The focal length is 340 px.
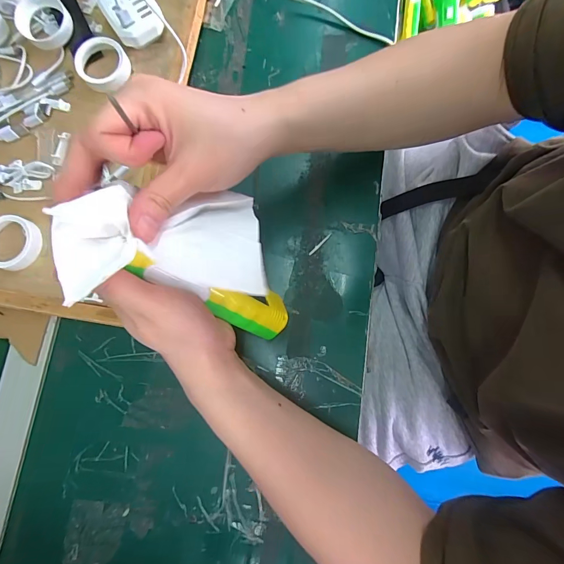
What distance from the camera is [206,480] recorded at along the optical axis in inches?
11.80

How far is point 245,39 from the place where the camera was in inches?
15.13

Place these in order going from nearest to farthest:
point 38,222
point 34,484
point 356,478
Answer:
point 356,478 < point 34,484 < point 38,222

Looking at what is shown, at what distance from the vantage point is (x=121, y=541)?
0.29m

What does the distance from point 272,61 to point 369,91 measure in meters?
0.18

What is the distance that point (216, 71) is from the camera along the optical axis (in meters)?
0.38

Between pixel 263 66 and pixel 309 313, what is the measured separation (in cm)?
27.6

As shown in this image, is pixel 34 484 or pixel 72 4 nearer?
pixel 34 484

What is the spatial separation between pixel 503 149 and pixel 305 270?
0.28 metres

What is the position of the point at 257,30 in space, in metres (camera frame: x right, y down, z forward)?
(-0.028, -0.286, 0.390)

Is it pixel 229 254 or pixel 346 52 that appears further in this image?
pixel 346 52

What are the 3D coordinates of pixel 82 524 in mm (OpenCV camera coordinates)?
(-173, 210, 297)

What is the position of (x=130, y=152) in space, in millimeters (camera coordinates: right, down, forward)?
(-83, -71, 188)

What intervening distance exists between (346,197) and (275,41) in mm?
198

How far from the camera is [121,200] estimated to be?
0.20 meters

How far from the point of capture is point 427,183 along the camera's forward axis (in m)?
0.43

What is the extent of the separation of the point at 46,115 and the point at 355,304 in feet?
1.24

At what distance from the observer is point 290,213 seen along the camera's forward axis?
358 mm

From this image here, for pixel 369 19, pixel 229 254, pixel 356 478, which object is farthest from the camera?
pixel 369 19

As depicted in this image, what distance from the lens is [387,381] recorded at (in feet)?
1.33

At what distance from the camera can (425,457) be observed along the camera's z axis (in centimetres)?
39.8

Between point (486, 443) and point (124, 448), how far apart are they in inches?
14.11

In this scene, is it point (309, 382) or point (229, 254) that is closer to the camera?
point (229, 254)
